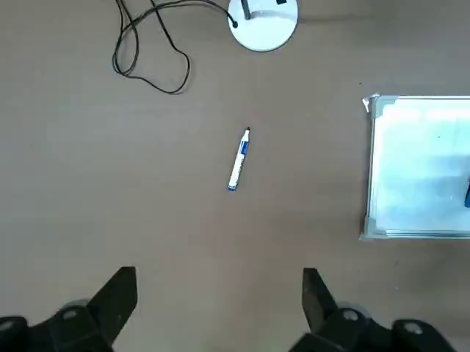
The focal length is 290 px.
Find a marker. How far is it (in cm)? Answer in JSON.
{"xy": [245, 139], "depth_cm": 59.1}
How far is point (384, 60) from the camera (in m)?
0.571
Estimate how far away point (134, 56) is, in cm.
59.2
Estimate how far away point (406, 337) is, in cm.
8.5
